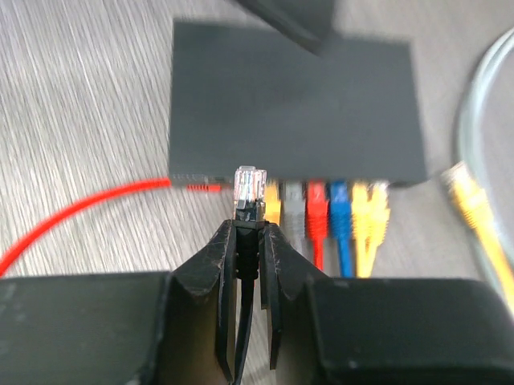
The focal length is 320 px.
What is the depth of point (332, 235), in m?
0.196
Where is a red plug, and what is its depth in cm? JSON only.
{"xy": [316, 208], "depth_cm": 18.7}
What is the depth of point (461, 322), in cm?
3.1
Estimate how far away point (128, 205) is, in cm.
19.8
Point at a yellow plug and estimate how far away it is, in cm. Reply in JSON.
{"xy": [274, 204], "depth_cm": 18.2}
